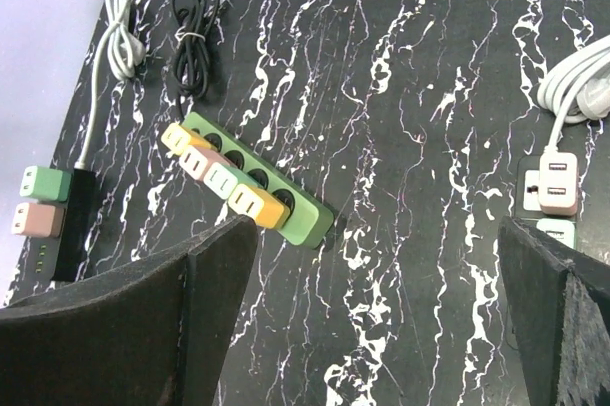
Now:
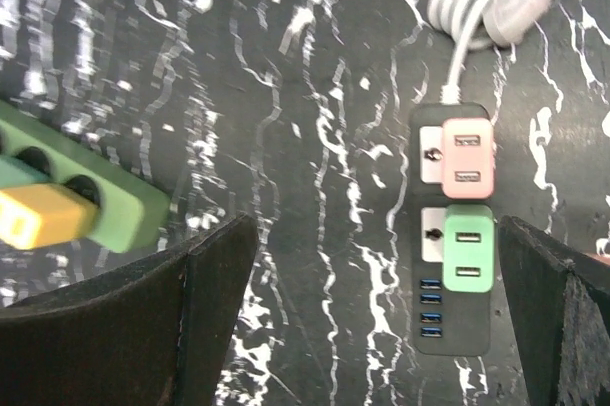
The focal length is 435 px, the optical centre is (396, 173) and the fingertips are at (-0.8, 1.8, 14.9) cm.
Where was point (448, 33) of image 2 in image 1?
[551, 111]
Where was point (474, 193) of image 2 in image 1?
[561, 205]
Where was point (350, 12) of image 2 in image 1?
[482, 97]
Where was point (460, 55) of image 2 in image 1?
[559, 124]
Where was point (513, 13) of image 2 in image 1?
[599, 95]
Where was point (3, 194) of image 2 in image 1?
[246, 186]
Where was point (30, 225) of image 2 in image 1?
[256, 206]
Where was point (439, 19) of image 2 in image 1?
[545, 100]
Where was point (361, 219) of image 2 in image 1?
[473, 243]
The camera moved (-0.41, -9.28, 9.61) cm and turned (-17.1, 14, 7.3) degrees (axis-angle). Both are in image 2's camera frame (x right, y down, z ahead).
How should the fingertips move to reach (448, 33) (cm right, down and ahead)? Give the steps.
Same point in image 1: (551, 111)
Lens distortion: small
With the camera's turn undone = (551, 111) rotated by (17.1, -14, -7.3) degrees = (429, -38)
Parallax in y = -38 - 33 = -71 px
Pixels from centre = -38 - 173 = -211 px
Depth = (focal length * move down - pixels from centre * move ahead) / parallax = (435 * (-9.28) - (-211) * 9.61) / (-71) = (-4036.8 - (-2027.71)) / (-71) = -2009.09 / (-71) = 28.3 cm
Right of the camera = (x - centre x) * depth / focal length = (448 - 396) * 28.3 / 435 = 3.4 cm
Down from the camera = (y - centre y) * depth / focal length = (33 - 173) * 28.3 / 435 = -9.1 cm
From the fingertips = (right, down, depth) - fingertips = (3.4, -9.1, 28.3) - (-0.8, 1.8, 14.9) = (4.2, -10.9, 13.4) cm
Would the fingertips close on that exact spot? no
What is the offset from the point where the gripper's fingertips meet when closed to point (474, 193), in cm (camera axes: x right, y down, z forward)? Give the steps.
Same point in image 1: (561, 205)
Lens distortion: small
With the camera's turn undone = (561, 205) rotated by (17.1, -14, -7.3) degrees = (445, 61)
Parallax in y = 61 - 193 = -132 px
Pixels from centre = 61 - 173 = -112 px
Depth = (focal length * move down - pixels from centre * move ahead) / parallax = (435 * (-9.28) - (-112) * 9.61) / (-132) = (-4036.8 - (-1076.32)) / (-132) = -2960.48 / (-132) = 22.4 cm
Right of the camera = (x - centre x) * depth / focal length = (474 - 396) * 22.4 / 435 = 4.0 cm
Down from the camera = (y - centre y) * depth / focal length = (193 - 173) * 22.4 / 435 = 1.0 cm
From the fingertips = (right, down, depth) - fingertips = (4.0, 1.0, 22.4) - (-0.8, 1.8, 14.9) = (4.8, -0.8, 7.5) cm
Would the fingertips close on that exact spot? no
